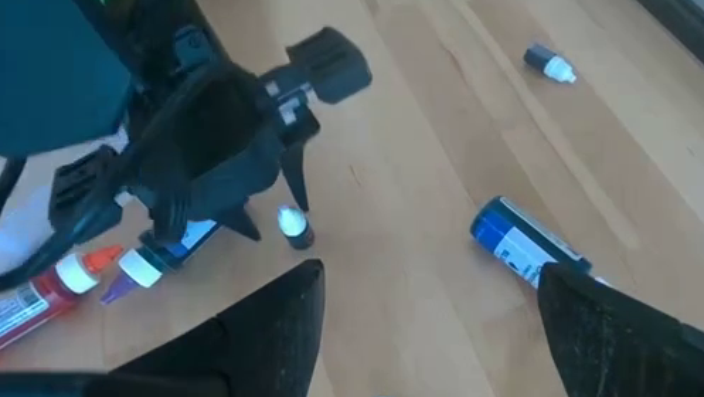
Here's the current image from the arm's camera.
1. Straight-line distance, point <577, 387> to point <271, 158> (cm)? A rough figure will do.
The segment joining point <577, 387> and point <271, 158> has a length of 16 centimeters.
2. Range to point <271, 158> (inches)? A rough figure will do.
The range from the camera to point <271, 158> is 8 inches.
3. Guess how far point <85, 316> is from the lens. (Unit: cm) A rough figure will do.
Measured from the camera, point <85, 316> is 34 centimeters away.
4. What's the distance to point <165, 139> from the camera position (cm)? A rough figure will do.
Point <165, 139> has a depth from the camera of 21 centimeters.
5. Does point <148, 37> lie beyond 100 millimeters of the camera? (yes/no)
Yes
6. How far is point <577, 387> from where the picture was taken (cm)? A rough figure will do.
Point <577, 387> is at a depth of 8 centimeters.
